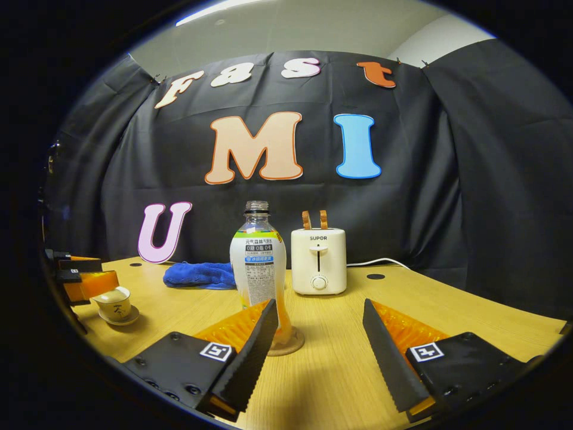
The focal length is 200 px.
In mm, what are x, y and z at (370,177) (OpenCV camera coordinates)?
(302, -157, 633)

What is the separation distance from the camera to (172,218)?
2.327 feet

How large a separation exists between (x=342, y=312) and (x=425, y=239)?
1.662ft

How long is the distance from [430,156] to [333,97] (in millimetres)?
500

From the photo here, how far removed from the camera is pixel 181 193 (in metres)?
0.725

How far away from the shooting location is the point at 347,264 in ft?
2.134

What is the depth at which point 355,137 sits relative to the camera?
64.7 cm

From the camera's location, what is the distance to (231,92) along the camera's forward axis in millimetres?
758

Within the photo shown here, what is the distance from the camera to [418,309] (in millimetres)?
260

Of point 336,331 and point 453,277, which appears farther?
point 453,277

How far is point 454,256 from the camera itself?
0.520 metres

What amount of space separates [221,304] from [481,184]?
91.4cm

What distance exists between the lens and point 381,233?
622 millimetres

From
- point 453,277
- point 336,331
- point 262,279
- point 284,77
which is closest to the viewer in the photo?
point 262,279

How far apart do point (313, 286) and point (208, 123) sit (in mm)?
850

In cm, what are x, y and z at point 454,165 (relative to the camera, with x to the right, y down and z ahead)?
(65.9, -24.2, 52.6)

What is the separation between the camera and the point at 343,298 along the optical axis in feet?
1.242

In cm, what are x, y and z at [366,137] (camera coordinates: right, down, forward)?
(29.7, -34.6, 63.9)

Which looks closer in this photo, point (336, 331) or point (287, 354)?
point (287, 354)

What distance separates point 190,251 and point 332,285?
0.603m

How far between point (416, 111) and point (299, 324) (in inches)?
37.89

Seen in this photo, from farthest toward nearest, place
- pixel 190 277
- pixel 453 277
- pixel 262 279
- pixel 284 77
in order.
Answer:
pixel 284 77, pixel 453 277, pixel 190 277, pixel 262 279

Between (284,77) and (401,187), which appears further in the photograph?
(284,77)
